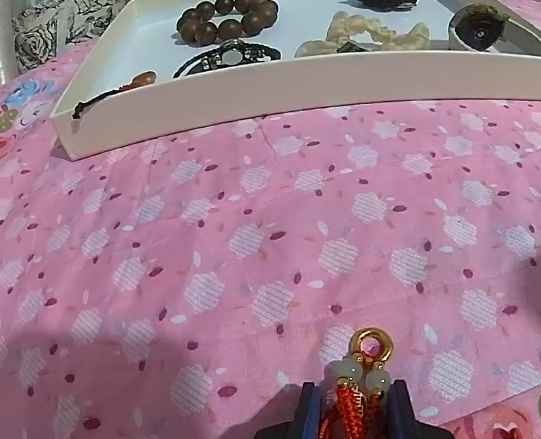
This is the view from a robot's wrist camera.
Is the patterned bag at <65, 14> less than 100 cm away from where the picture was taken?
yep
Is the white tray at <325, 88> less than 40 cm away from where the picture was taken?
yep
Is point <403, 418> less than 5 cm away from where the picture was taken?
nope
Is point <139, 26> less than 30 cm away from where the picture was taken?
nope
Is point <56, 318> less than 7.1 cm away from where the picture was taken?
nope
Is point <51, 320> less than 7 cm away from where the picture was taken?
nope
